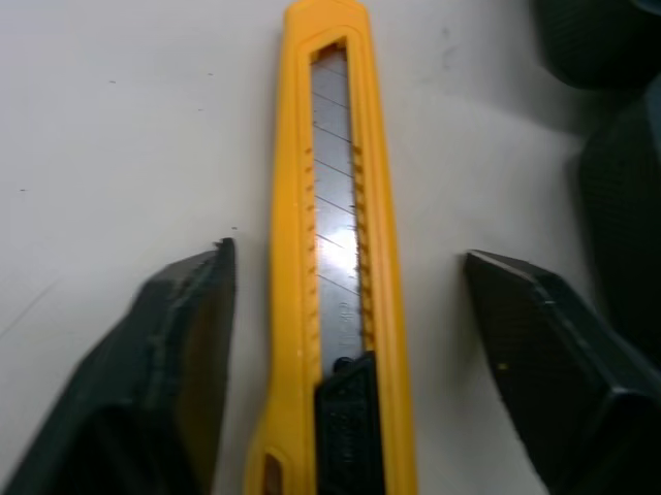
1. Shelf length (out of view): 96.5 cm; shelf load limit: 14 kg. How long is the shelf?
96.5 cm
2. Where along the depth axis is the yellow utility knife @ (336, 259), counting from the camera? Report lengths in inches.
About 3.4in
3. For this image, determine the depth of point (91, 242). Report lengths in inches.
About 3.8in
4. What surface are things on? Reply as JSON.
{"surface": "pale, smooth, with small dark specks"}
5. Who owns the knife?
Can't tell from the photo.
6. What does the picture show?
A yellow snap-off utility knife lies on a pale surface between two dark gripper fingers, with dark rounded objects at the right.
